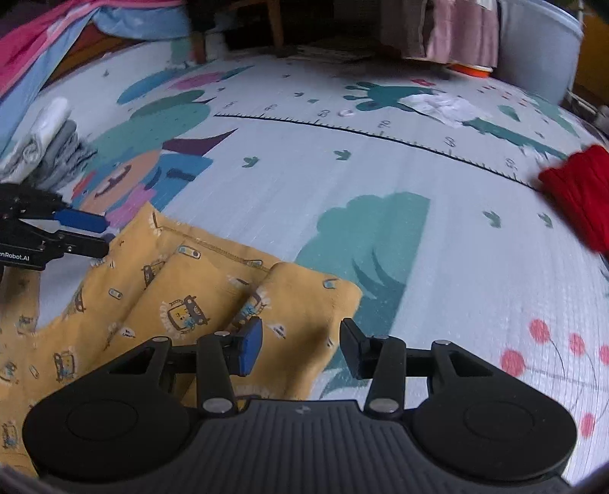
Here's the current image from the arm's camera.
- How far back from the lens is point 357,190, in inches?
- 11.1 inches
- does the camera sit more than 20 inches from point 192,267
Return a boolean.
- False
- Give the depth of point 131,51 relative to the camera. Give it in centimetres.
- 62.9 centimetres
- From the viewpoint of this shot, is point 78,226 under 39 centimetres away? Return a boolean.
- True
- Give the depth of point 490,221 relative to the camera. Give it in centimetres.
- 24.2 centimetres
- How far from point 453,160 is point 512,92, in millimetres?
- 599 millimetres
